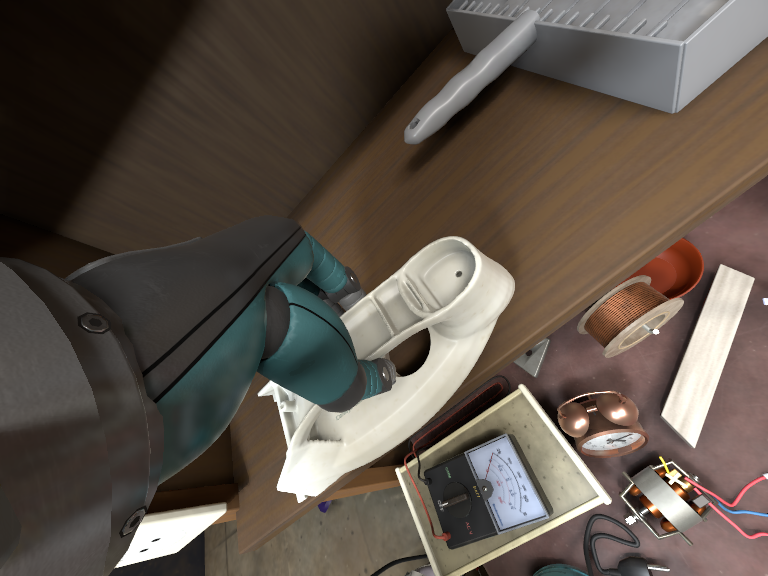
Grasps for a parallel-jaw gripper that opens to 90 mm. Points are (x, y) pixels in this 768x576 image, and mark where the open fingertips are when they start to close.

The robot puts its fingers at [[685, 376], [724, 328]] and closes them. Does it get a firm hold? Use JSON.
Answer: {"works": false, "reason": "too_narrow"}

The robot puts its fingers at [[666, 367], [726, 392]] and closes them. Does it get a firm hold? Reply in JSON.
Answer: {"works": true}

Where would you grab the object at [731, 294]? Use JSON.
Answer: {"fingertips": [[673, 345], [737, 363]]}

